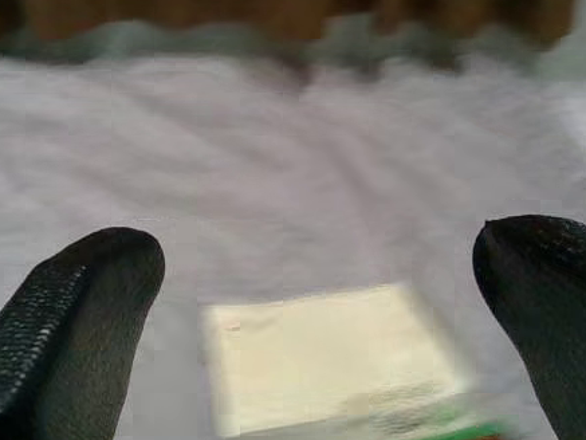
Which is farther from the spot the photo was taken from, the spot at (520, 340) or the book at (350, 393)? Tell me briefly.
The book at (350, 393).

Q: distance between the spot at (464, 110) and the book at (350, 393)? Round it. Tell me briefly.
It's about 57cm.

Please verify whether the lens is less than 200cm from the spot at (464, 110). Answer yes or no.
Yes

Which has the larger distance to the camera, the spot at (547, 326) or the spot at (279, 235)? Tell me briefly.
the spot at (279, 235)

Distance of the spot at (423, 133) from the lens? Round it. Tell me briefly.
About 80cm from the camera.

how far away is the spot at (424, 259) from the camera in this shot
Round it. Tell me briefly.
Depth: 57cm.

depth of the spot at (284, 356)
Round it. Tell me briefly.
Roughly 46cm from the viewpoint.

